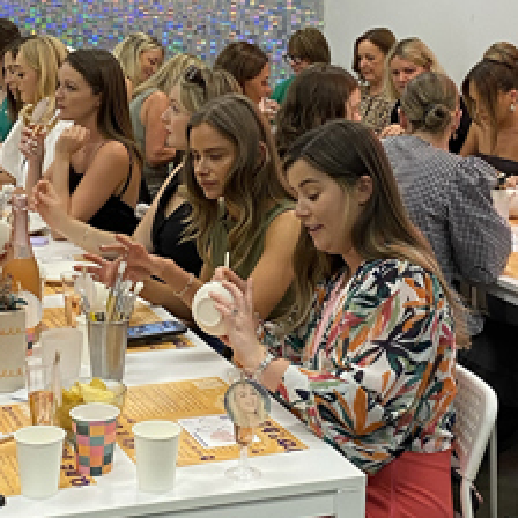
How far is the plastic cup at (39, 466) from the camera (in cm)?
185.8
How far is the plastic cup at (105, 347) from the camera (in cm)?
238.3
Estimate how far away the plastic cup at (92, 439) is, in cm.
193.5
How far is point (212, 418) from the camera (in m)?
2.238
